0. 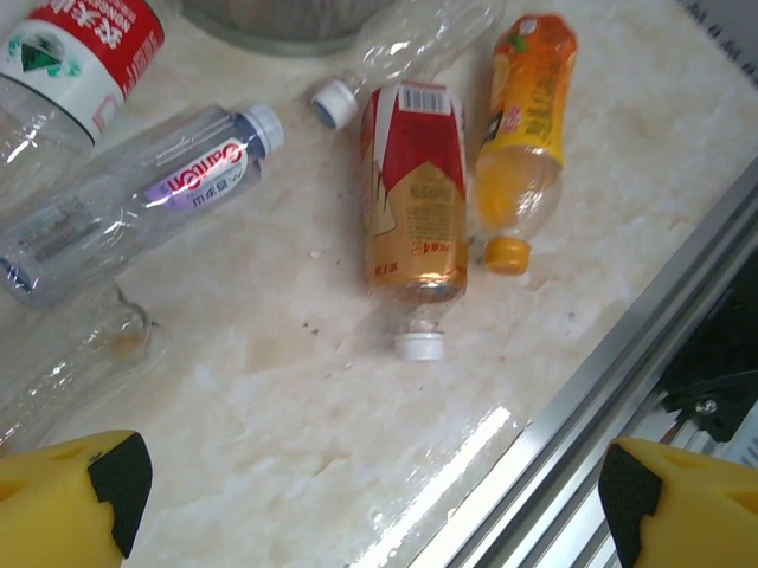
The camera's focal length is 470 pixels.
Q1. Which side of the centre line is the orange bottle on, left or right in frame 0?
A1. right

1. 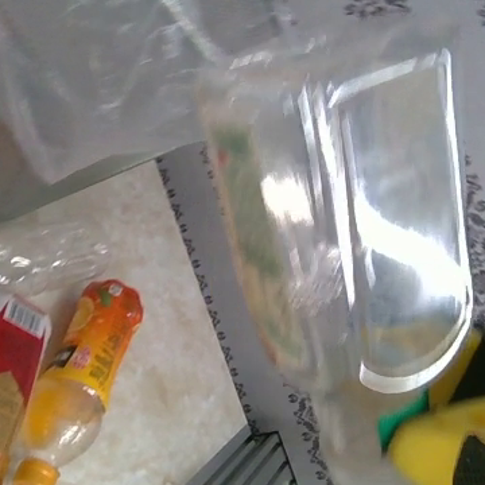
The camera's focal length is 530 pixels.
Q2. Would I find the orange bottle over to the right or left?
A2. left

